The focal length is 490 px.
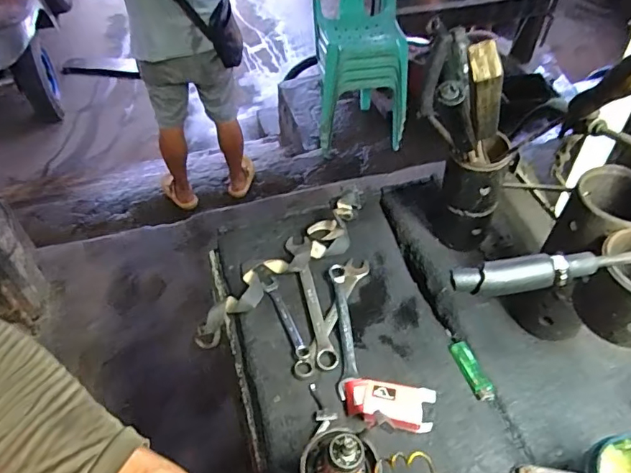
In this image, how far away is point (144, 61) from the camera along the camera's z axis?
1.842 meters

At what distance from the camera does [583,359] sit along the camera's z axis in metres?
0.637

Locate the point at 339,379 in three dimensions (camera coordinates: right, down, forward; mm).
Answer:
(31, 184, 636)

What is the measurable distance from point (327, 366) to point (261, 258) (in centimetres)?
20.9

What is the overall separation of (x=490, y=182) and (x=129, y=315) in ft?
4.769

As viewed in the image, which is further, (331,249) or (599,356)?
(331,249)

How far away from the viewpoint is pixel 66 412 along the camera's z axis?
0.313 m

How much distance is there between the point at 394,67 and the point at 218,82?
96.4 centimetres

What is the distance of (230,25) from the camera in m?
1.838

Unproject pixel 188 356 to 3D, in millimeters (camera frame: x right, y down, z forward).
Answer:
(-422, 398, 1655)

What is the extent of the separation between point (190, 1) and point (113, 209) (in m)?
1.154

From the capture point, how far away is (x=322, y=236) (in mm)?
790

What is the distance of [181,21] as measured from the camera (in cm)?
174.2

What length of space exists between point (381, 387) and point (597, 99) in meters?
0.379

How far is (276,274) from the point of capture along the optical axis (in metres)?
0.750

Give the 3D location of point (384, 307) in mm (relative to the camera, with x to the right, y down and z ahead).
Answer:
(100, 101, 708)

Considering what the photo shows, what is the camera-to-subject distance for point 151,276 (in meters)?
1.827

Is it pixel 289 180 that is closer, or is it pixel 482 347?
pixel 482 347

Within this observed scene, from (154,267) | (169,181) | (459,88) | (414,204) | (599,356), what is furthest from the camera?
(169,181)

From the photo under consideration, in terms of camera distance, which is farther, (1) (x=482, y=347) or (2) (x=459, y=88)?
(1) (x=482, y=347)

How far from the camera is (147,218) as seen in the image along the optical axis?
7.875 ft

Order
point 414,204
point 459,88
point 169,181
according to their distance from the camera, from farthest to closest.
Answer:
point 169,181
point 414,204
point 459,88

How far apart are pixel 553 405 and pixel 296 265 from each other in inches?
14.92
